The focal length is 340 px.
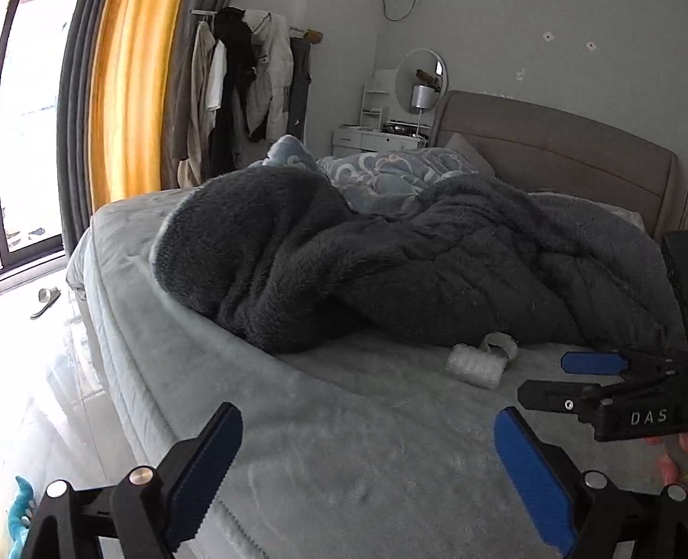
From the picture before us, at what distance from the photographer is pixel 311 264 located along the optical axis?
0.997 ft

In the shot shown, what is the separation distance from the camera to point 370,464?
21.6 centimetres

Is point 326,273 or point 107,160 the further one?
point 107,160

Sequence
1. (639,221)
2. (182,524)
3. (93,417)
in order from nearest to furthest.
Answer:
(182,524) → (93,417) → (639,221)

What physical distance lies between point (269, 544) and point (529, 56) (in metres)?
2.483

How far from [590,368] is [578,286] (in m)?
0.235

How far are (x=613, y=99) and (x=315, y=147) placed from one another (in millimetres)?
2099

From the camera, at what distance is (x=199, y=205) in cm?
32.4

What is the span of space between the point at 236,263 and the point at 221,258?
0.017m

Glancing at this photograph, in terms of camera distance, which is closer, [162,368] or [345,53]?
[162,368]

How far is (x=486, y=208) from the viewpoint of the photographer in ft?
1.656

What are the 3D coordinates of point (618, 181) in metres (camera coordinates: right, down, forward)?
(1.414, -0.569, 1.270)

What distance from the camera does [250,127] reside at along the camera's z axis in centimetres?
189.7

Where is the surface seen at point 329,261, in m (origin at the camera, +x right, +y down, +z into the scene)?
(-0.013, -0.016, 0.307)

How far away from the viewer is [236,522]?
174 millimetres

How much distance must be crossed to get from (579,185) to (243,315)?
1820mm

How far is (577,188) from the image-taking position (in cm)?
143.0

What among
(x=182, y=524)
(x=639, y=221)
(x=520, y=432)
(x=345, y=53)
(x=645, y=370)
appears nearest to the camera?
(x=182, y=524)

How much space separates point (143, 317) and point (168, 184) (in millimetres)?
1571

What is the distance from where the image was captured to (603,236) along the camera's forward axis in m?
0.359

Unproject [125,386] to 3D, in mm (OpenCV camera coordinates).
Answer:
(-265, 119, 324)

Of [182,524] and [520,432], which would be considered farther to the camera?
[520,432]

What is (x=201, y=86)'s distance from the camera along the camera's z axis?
4.470ft
